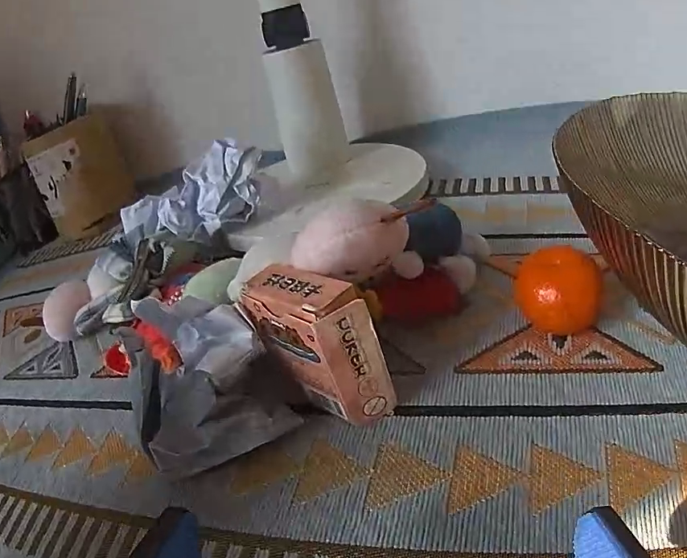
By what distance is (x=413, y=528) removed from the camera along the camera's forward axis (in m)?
0.14

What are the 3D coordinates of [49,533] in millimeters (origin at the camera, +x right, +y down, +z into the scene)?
(-132, 102, 167)

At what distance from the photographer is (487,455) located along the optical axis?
0.515 ft

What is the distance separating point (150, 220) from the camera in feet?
1.08

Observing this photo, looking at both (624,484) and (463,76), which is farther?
(463,76)

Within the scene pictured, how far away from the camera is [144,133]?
48.0 centimetres

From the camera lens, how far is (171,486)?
177mm

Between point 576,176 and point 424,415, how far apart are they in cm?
12.7

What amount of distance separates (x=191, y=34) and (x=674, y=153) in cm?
40.4

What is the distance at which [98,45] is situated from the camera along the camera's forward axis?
1.407ft

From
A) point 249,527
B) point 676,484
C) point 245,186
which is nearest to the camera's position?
point 676,484

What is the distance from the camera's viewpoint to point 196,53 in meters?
0.42

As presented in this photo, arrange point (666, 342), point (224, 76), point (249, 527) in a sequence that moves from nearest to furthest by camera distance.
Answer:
point (249, 527) < point (666, 342) < point (224, 76)

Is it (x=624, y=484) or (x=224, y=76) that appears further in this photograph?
(x=224, y=76)

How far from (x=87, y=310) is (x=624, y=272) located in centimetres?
27.5

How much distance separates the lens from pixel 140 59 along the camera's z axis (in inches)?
17.04

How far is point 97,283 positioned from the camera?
0.29m

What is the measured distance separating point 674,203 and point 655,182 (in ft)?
0.06

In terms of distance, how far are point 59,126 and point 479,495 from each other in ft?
1.68

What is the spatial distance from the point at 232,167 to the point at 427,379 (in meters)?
0.18

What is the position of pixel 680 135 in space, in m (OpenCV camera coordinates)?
(0.202, -0.100, 0.247)

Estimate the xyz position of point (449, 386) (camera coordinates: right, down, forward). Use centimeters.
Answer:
(4.1, 4.2, 18.8)

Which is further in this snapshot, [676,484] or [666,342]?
[666,342]
